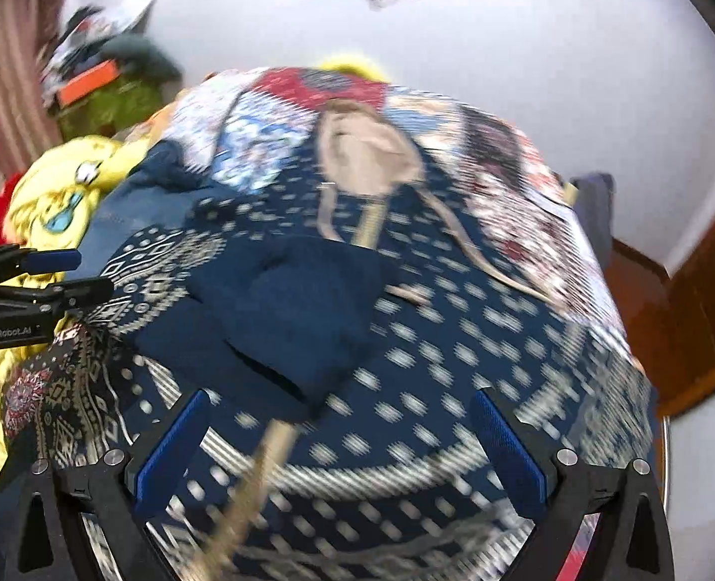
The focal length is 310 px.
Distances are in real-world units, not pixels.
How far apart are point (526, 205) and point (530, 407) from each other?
35.4 centimetres

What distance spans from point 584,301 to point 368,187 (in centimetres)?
31.3

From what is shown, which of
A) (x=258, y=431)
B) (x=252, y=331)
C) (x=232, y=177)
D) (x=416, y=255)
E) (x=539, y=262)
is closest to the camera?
(x=258, y=431)

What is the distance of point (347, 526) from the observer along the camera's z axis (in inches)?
5.73

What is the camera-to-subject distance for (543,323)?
0.764 feet

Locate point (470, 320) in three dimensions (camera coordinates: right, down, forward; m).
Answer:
(0.090, 0.023, 0.233)

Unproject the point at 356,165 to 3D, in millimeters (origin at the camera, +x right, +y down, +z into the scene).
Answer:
(1, -150, 347)

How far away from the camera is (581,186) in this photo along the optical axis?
3.452 ft

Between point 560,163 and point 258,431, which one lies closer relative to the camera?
point 258,431

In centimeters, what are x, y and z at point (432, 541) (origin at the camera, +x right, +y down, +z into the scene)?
(5.0, 15.5, 14.2)

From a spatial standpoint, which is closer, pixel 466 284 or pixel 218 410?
pixel 218 410

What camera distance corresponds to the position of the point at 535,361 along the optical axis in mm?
216

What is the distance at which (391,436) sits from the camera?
0.187m

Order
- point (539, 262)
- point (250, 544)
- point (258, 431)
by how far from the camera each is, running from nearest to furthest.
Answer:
1. point (250, 544)
2. point (258, 431)
3. point (539, 262)

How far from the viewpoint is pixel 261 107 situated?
0.431 meters

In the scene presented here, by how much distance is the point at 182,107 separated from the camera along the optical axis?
0.396 m

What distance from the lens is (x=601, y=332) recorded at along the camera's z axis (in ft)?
0.933

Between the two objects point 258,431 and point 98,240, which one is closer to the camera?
point 258,431

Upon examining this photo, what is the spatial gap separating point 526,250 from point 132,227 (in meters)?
0.529

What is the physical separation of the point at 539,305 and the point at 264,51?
1.422 metres

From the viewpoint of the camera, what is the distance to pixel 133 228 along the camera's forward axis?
1.047ft

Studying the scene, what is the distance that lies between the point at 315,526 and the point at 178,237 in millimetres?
313

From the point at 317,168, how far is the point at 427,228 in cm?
17.2
